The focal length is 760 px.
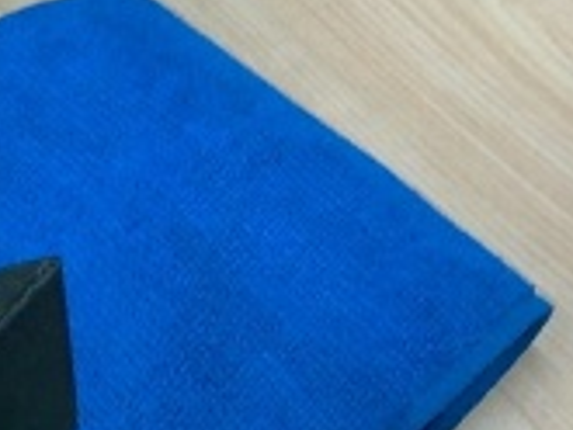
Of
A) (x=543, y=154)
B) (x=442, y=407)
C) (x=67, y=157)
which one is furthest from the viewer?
(x=543, y=154)

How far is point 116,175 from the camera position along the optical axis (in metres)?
0.17

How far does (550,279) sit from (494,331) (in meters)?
0.04

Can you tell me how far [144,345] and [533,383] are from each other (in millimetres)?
84

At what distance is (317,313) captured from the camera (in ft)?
0.49

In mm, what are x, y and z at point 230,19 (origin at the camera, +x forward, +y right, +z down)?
(232, -16, -59)

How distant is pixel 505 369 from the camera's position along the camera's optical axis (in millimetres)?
157

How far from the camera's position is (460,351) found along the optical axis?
0.469ft

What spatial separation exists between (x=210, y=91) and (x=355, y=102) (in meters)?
0.05

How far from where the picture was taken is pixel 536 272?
0.580ft

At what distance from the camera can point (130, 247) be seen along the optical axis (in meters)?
0.16

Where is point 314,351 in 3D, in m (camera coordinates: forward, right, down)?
(0.146, 0.006, 0.027)

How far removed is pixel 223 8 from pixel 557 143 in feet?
0.35

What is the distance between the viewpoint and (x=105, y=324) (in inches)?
5.89

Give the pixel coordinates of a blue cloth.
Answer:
(78, 310)

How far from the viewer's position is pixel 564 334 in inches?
6.59

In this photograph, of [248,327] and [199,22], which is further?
[199,22]

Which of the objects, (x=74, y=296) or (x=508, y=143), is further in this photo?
(x=508, y=143)
